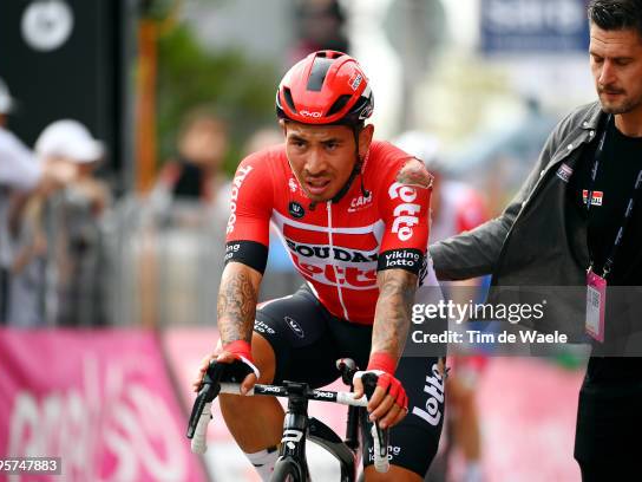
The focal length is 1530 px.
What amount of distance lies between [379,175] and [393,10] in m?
10.2

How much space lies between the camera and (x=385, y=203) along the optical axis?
656 centimetres

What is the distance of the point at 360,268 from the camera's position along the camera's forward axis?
6784mm

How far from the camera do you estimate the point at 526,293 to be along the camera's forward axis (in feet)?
22.6

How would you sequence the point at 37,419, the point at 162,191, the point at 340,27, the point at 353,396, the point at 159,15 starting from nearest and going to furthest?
the point at 353,396, the point at 37,419, the point at 162,191, the point at 340,27, the point at 159,15

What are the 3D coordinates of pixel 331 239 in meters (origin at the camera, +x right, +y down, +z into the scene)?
(0.04, -0.01, 6.68)

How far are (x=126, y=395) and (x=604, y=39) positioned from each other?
6.71 m

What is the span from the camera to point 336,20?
1150 inches

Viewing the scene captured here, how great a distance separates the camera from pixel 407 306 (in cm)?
633

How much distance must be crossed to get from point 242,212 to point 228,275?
324 mm

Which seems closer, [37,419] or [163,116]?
[37,419]

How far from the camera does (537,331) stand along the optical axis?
7.02 m

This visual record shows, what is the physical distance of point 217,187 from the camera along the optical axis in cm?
1491

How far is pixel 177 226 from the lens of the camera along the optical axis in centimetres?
1296

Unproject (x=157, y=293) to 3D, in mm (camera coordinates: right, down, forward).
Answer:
(-1372, 441, 12878)

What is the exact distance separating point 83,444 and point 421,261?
5.94 metres

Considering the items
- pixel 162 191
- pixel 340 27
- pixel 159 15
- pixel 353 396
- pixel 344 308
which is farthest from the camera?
pixel 159 15

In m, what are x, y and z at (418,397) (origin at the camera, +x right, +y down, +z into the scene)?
(0.43, 0.68, 6.69)

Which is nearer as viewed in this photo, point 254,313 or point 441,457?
point 254,313

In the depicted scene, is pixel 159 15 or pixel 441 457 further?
pixel 159 15

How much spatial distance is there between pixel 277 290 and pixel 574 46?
3.89 m

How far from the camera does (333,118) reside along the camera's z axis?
20.6 ft

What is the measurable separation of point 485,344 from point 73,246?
15.8ft
